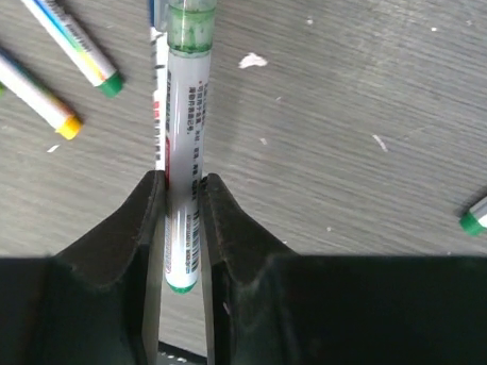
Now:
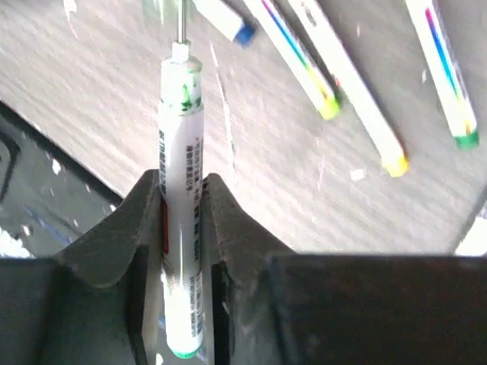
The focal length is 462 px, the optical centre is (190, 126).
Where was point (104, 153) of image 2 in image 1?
out of view
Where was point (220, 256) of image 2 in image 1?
on the gripper
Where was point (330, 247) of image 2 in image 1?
[67, 224]
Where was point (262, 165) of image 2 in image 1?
out of view
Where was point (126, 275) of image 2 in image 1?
on the gripper
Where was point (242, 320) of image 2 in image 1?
on the gripper
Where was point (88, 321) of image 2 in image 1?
on the gripper
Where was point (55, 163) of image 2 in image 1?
out of view
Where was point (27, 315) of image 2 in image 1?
on the gripper
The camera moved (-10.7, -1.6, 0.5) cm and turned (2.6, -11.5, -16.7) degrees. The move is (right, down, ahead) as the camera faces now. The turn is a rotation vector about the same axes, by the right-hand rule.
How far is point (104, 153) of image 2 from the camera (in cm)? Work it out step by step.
Match in image 1: out of view, so can't triangulate
Depth by eye: about 30.5 cm
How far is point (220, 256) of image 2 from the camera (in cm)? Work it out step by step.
Match in image 1: it moves with the camera, so can't triangulate
Depth by eye: about 7.8 cm
